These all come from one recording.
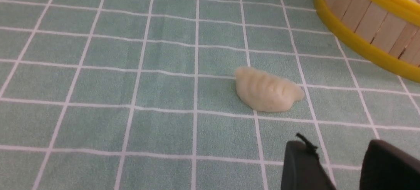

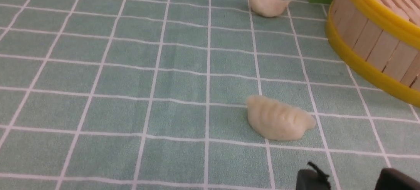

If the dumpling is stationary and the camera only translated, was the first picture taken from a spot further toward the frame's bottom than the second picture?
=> Yes
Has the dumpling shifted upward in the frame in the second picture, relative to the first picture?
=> No
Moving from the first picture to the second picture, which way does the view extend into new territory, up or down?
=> Up
